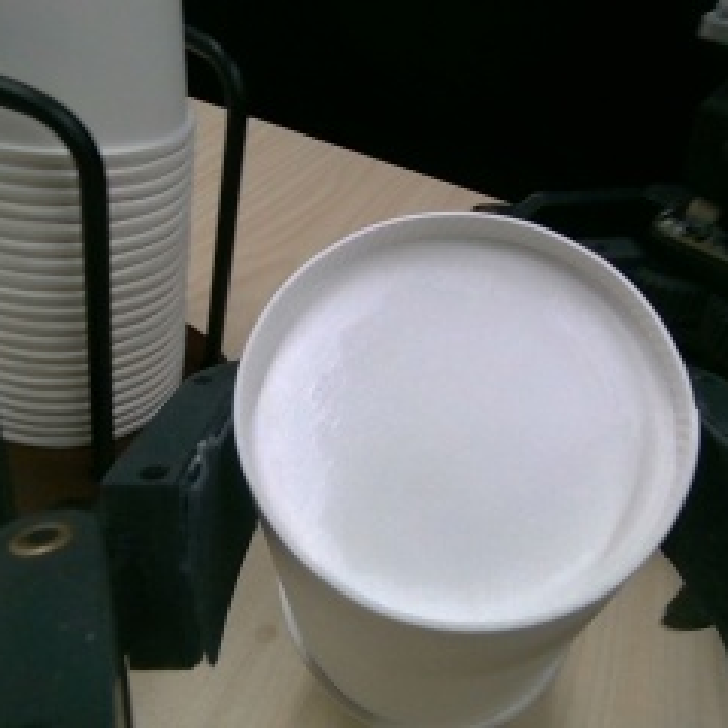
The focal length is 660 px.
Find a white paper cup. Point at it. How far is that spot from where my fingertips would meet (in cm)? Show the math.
Where the fingertips would meet: at (442, 408), depth ~ 11.4 cm
White paper cup: at (468, 417), depth ~ 8.3 cm
Forward = object depth - fingertip depth = 8.3 - 11.4 = -3.1 cm
Right of the fingertips ~ 0.1 cm
Down from the fingertips ~ -0.1 cm
Distance = sqrt(forward**2 + right**2 + down**2) = sqrt((-3.1)**2 + 0.1**2 + (-0.1)**2) = 3.1 cm
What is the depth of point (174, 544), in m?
0.07
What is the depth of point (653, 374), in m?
0.08
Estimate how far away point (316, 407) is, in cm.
8.4
